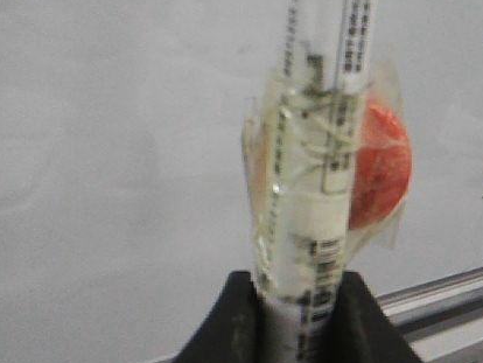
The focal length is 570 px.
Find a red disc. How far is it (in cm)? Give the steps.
Position in the image: (384, 154)
Opposite edges: (377, 221), (389, 109)
Span in the image = sqrt((389 - 377)^2 + (221 - 109)^2) = 113 px
True span ≈ 2.7 cm
Distance from the camera = focal length * true span / span in the image = 570 * 2.7 / 113 = 13.6 cm
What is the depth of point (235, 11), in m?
0.171
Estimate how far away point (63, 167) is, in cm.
17.2
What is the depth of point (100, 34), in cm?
15.8
